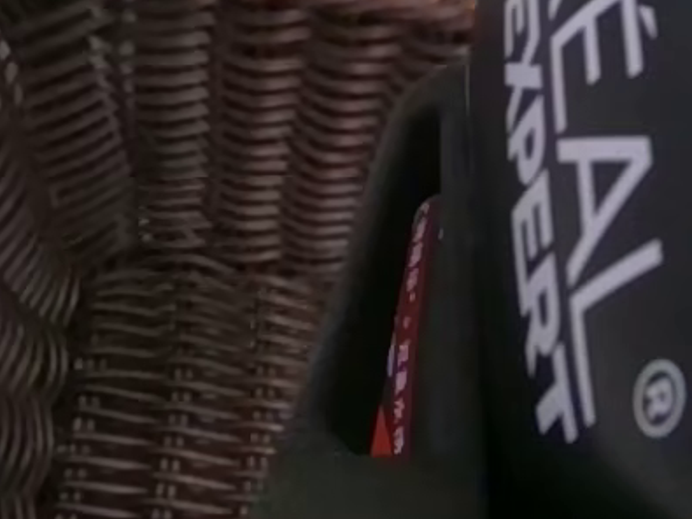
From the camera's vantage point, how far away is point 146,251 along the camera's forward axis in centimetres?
31.1

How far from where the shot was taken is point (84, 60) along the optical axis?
25.2 centimetres

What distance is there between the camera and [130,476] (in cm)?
28.7

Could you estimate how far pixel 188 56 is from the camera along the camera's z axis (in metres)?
0.255

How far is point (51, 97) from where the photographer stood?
0.830ft

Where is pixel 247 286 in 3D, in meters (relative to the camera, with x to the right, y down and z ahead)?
(-0.025, 0.007, 0.312)

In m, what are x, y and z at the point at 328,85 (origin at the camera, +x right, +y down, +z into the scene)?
(-0.003, -0.040, 0.258)

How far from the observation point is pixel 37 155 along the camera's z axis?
0.262 m

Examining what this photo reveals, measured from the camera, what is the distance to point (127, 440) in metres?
0.290

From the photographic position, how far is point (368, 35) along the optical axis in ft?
0.802

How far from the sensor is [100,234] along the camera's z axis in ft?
0.980
